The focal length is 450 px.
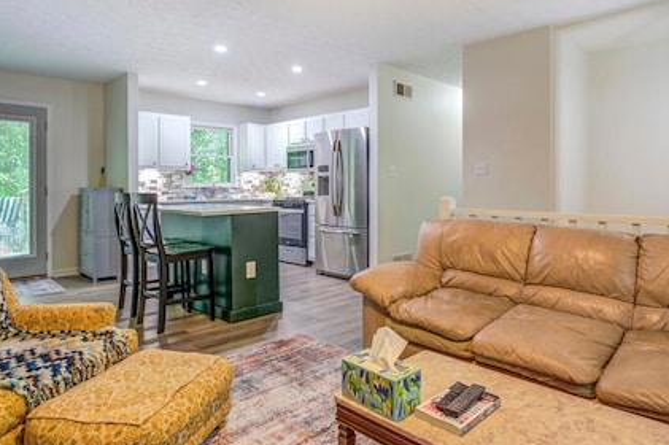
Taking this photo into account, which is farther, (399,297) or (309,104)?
(309,104)

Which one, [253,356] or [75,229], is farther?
[75,229]

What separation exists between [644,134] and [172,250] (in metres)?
4.65

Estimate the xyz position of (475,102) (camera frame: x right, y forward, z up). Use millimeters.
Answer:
(1427, 4289, 1211)

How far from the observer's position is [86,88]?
6.15m

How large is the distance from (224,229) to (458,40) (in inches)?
112

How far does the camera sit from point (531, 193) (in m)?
3.95

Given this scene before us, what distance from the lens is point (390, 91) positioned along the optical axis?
16.8 feet

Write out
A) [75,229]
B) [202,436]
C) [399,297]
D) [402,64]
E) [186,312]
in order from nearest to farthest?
[202,436]
[399,297]
[186,312]
[402,64]
[75,229]

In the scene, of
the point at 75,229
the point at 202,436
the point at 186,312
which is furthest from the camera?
the point at 75,229

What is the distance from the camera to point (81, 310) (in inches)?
95.4

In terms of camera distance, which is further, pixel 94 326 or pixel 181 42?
pixel 181 42

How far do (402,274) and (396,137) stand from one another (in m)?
2.72

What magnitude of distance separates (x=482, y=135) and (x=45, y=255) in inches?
221

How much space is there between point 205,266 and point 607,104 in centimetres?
439

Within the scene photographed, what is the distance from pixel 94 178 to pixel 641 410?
6.56 m

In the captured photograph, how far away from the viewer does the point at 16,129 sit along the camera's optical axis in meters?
5.73

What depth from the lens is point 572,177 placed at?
423cm

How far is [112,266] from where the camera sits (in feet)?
19.1

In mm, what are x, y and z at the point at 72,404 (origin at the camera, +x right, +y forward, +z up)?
(-967, 1805, -667)

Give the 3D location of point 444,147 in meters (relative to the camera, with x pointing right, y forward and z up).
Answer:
(1.53, 6.00, 1.06)

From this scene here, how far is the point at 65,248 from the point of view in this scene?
20.4ft

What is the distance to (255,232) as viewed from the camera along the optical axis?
404 centimetres
